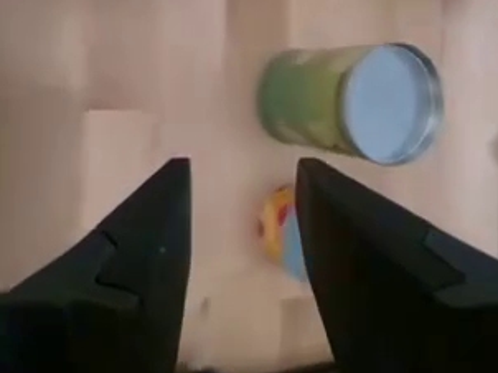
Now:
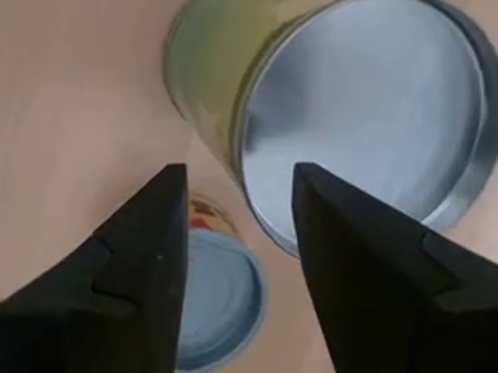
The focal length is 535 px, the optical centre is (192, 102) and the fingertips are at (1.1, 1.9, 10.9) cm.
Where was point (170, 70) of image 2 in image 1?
[270, 116]
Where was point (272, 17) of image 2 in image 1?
[333, 71]
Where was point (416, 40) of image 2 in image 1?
[394, 65]
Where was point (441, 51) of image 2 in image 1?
[406, 66]
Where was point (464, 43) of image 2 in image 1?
[414, 57]
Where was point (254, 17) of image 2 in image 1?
[324, 74]
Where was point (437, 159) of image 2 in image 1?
[415, 118]
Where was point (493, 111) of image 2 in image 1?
[436, 84]
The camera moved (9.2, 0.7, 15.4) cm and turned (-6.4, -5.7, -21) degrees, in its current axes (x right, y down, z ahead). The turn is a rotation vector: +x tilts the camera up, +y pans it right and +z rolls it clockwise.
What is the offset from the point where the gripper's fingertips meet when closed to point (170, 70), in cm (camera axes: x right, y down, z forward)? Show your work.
In image 1: (270, 116)
Lens distortion: small
With the camera's turn undone = (270, 116) rotated by (6.4, 5.7, 21) degrees = (325, 95)
Disparity in x = 325 − 170 = 155 px
Pixels from centre = 325 − 192 = 133 px
Depth = (focal length × move right − pixels from centre × move ahead) / disparity = (535 × 9.2 − 133 × 15.4) / 155 = (4922 − 2048.2) / 155 = 2873.8 / 155 = 18.5 cm
Right of the camera = (x − centre x) × depth / focal length = (170 − 192) × 18.5 / 535 = -0.8 cm
Down from the camera = (y − centre y) × depth / focal length = (70 − 102) × 18.5 / 535 = -1.1 cm
Offset = (right, down, depth) − fingertips = (-0.8, -1.1, 18.5) − (1.1, 1.9, 10.9) = (-1.9, -3.0, 7.6) cm
If I closed now, would that point be between the fingertips? no
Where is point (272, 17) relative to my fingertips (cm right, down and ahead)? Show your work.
In image 1: (333, 71)
Lens distortion: small
With the camera's turn undone = (333, 71) rotated by (6.4, 5.7, 21) degrees = (405, 75)
Disparity in x = 405 − 272 = 133 px
Pixels from centre = 405 − 192 = 213 px
Depth = (focal length × move right − pixels from centre × move ahead) / disparity = (535 × 9.2 − 213 × 15.4) / 133 = (4922 − 3280.2) / 133 = 1641.8 / 133 = 12.3 cm
Right of the camera = (x − centre x) × depth / focal length = (272 − 192) × 12.3 / 535 = 1.8 cm
Down from the camera = (y − centre y) × depth / focal length = (17 − 102) × 12.3 / 535 = -2.0 cm
Offset = (right, down, depth) − fingertips = (1.8, -2.0, 12.3) − (1.1, 1.9, 10.9) = (0.7, -3.9, 1.4) cm
If I closed now, would that point be between the fingertips? no
